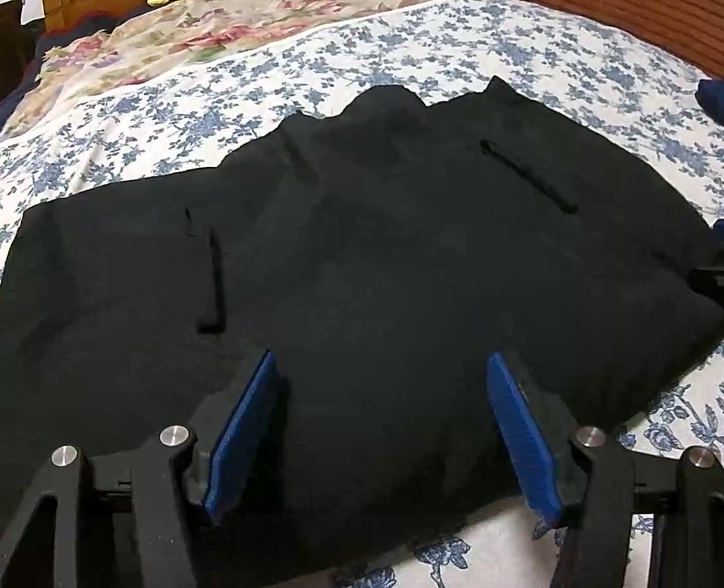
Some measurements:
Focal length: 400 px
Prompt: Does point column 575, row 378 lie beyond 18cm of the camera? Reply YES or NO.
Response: NO

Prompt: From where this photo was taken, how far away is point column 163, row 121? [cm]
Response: The depth is 43.2cm.

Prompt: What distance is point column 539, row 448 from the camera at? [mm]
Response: Point column 539, row 448 sits about 75mm away.

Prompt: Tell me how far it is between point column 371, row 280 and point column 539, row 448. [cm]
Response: It's about 11.6cm.

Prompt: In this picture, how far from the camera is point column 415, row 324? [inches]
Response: Its depth is about 6.2in.

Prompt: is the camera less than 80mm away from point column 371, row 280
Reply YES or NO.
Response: NO

